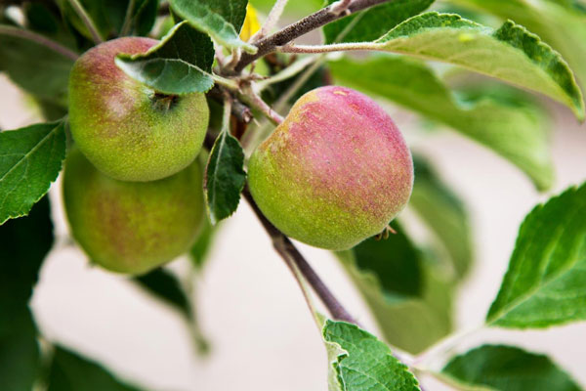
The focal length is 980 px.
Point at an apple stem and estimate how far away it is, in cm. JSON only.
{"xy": [260, 104], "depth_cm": 36.2}
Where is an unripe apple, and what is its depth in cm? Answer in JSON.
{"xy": [332, 170], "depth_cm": 34.2}
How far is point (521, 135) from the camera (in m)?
0.51
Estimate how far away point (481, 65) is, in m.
0.34
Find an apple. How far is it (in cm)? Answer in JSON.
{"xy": [132, 117], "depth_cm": 33.5}
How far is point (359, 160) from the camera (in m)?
0.34
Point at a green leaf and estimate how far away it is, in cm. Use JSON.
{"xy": [483, 54], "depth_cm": 33.3}
